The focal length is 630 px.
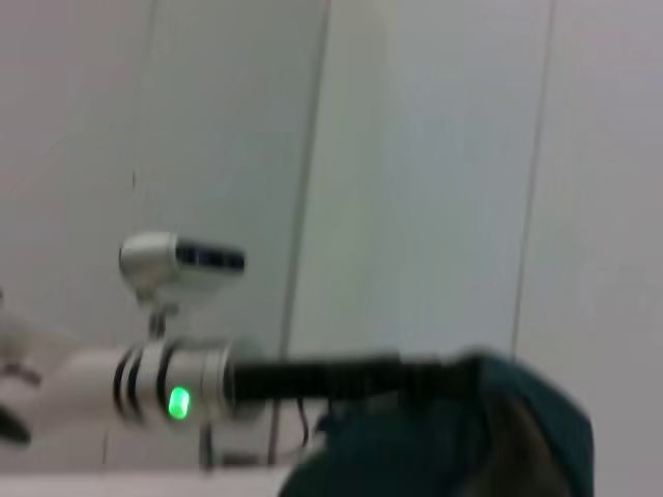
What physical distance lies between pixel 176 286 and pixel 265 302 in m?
1.00

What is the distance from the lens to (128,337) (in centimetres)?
133.9

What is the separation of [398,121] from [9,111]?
792 millimetres

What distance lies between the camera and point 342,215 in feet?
3.85

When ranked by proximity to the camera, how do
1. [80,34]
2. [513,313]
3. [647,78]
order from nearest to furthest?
[647,78] → [513,313] → [80,34]

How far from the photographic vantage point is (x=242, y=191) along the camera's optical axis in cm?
136.9

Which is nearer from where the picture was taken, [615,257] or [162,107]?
[615,257]

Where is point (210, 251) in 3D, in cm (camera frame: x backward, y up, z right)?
(-42.1, 0.0, -8.6)

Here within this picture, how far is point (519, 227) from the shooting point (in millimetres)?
703

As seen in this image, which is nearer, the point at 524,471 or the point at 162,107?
the point at 524,471

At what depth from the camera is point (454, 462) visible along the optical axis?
0.32m

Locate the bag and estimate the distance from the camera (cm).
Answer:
(434, 451), 32.6 cm

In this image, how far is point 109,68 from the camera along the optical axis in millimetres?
1284

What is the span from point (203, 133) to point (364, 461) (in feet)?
3.65

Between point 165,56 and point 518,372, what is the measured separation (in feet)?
3.86

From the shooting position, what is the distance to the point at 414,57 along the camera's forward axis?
949 mm

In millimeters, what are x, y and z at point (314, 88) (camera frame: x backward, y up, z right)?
(-1384, 358, -53)

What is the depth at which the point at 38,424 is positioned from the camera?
16.93 inches
